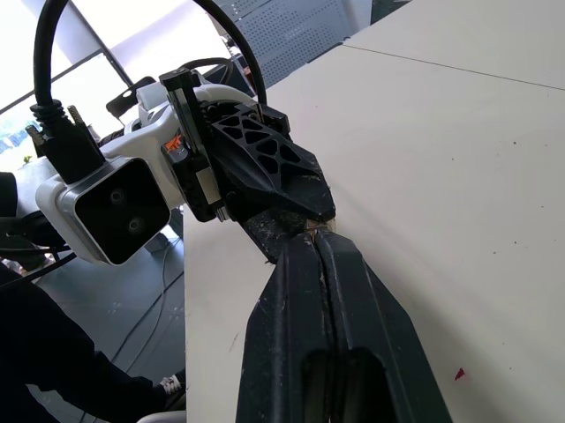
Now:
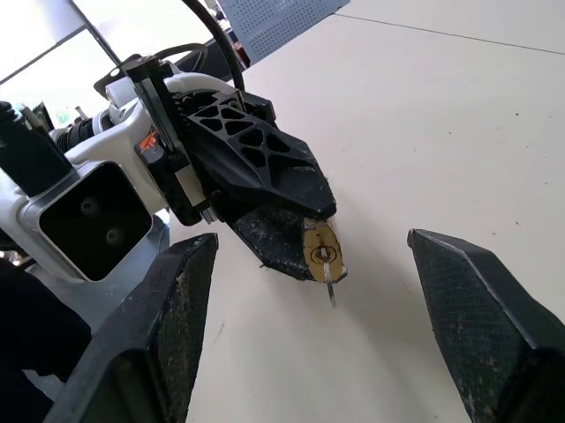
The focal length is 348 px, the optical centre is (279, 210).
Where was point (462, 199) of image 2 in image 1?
[458, 218]
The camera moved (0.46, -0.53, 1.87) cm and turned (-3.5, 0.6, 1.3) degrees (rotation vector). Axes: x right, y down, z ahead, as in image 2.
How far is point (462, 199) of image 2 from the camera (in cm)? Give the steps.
Match in image 1: (458, 218)
Lens distortion: small
Without the rotation = (458, 218) rotated by (3.5, -0.6, -1.3) degrees = (453, 193)
Parallax in x = 453 - 462 = -9 px, too small to triangulate
Depth by eye ≈ 22.5 cm
